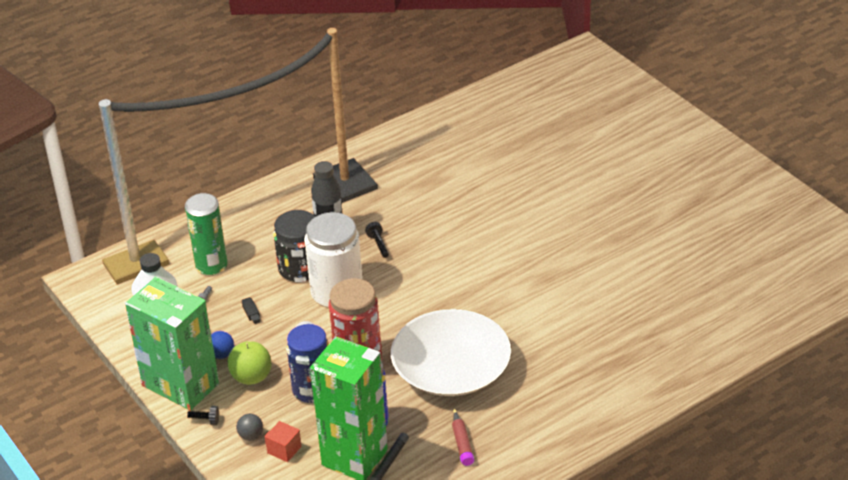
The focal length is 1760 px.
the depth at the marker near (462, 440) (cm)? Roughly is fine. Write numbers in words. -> Two hundred fifty-one centimetres
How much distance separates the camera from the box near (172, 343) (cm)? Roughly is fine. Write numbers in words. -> Two hundred fifty-two centimetres
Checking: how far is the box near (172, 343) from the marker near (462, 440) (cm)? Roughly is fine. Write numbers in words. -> Forty-four centimetres
